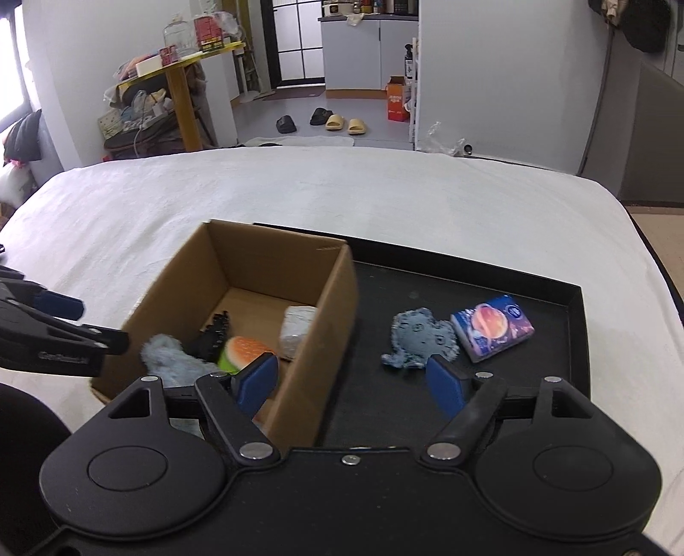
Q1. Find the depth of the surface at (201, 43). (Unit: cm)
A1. about 76.3 centimeters

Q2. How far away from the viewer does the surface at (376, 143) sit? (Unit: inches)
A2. about 65.8 inches

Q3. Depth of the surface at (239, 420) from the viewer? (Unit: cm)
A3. about 6.7 centimeters

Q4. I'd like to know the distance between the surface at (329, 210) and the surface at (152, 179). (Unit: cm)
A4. about 48.1 centimeters

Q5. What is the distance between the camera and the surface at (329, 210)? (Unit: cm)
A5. about 47.1 centimeters

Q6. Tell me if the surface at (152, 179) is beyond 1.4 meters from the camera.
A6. no

